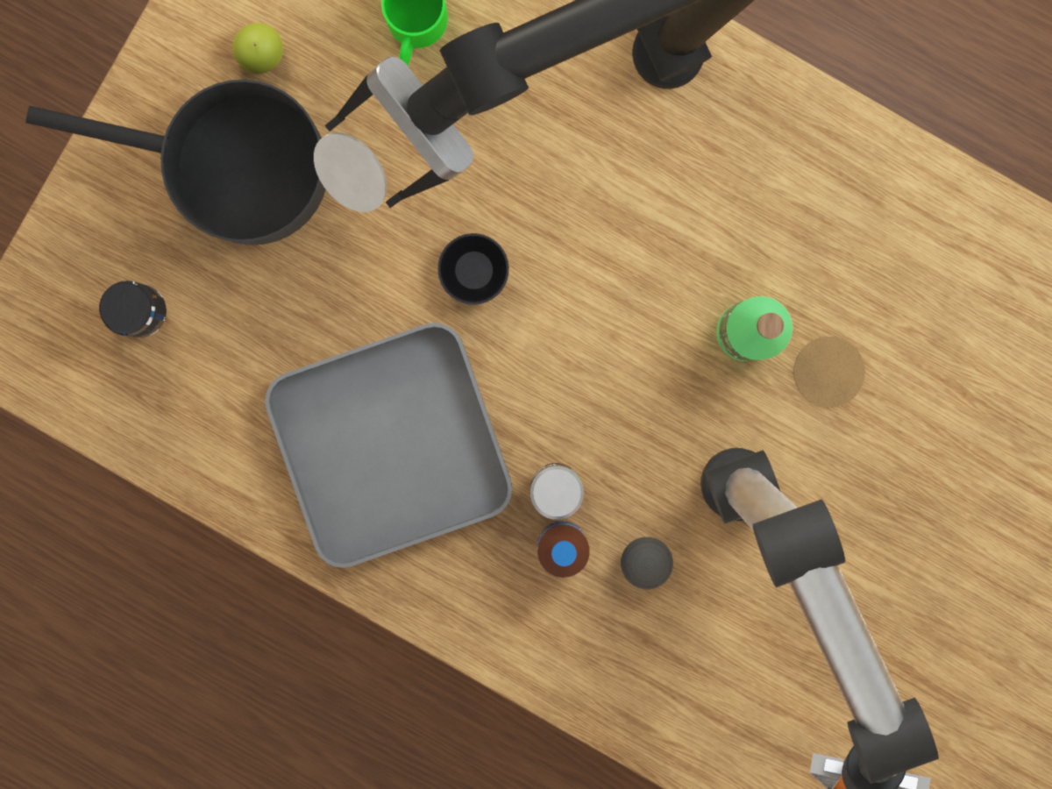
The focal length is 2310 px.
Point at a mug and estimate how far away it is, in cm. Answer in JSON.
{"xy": [415, 23], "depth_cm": 294.8}
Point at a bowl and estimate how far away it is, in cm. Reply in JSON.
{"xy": [473, 268], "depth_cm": 294.9}
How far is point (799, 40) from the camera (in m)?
3.787
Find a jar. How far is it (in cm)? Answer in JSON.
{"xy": [132, 309], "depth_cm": 283.4}
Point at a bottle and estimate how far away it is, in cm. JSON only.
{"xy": [563, 549], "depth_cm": 281.8}
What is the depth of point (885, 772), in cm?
243.9
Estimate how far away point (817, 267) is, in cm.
295.3
